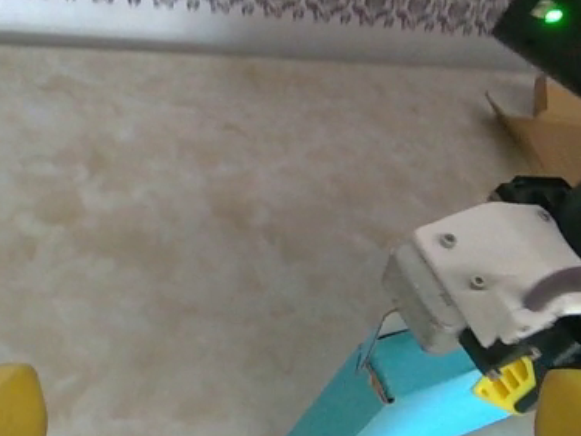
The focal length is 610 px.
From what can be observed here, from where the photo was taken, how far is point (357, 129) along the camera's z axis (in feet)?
2.034

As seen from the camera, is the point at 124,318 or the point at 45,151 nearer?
the point at 124,318

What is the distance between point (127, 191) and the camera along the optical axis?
0.476 metres

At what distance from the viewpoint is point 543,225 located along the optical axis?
248 mm

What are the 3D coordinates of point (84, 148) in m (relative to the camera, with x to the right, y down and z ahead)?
(-0.168, -0.057, 0.492)

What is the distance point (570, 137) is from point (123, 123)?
0.527 m

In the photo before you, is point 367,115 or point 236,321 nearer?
point 236,321

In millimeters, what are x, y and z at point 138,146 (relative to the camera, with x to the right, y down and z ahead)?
(-128, -60, 511)

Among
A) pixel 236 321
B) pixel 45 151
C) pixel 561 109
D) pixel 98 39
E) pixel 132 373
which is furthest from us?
pixel 561 109

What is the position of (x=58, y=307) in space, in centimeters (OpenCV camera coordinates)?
(-14.9, 5.7, 39.5)

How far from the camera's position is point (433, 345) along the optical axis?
227 mm

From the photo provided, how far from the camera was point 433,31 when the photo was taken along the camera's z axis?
74.1 cm

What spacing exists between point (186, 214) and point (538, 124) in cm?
46.2

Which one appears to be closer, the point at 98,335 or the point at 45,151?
the point at 98,335

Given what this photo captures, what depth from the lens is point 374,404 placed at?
0.274 meters

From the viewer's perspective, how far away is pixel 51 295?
399mm

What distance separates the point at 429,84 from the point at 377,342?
51.6cm

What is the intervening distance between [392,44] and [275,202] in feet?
1.073

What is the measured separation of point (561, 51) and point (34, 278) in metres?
0.341

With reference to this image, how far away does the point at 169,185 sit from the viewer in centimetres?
49.3

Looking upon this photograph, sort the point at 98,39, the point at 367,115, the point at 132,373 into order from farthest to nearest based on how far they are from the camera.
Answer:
1. the point at 367,115
2. the point at 98,39
3. the point at 132,373

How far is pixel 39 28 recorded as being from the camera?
1.878 feet

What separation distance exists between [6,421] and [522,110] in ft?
2.476
